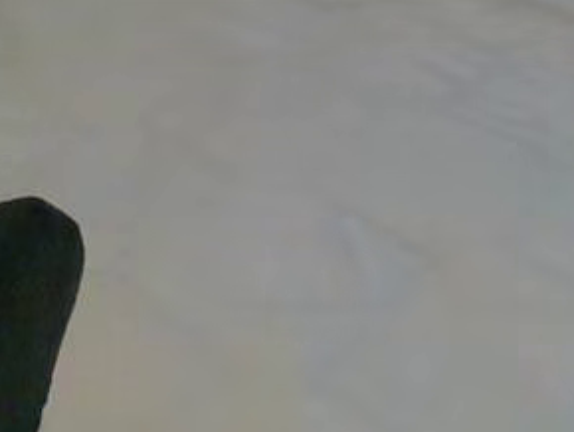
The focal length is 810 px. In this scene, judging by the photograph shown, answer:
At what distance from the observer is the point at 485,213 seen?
1.398 ft

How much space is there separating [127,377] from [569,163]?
265mm

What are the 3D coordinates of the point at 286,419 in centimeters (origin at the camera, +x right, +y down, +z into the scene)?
(-0.1, 8.3, 33.7)

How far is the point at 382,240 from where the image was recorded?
41.6cm

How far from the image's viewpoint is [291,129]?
500mm

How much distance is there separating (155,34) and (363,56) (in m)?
0.16

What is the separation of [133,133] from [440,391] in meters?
0.26

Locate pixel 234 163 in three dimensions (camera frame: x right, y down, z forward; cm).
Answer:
(-3.1, -3.0, 47.8)

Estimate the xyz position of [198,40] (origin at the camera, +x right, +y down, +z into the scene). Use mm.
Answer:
(-66, -130, 603)

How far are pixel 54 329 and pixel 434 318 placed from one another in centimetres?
29.5

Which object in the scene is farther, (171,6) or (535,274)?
(171,6)

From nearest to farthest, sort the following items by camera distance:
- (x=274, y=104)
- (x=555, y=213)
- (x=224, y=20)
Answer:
(x=555, y=213) → (x=274, y=104) → (x=224, y=20)

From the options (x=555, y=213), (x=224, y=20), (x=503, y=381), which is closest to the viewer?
(x=503, y=381)

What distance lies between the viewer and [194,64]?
22.65 inches

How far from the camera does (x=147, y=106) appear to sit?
0.54 m

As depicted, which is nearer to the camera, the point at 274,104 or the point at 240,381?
the point at 240,381

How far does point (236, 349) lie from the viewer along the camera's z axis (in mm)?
367

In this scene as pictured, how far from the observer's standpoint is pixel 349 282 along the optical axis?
0.39 metres

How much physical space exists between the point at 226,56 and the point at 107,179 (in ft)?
0.51

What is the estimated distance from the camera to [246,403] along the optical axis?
1.131 feet

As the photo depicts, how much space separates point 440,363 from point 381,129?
18.1 cm

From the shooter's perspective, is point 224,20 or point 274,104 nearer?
point 274,104

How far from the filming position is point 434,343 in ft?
1.19
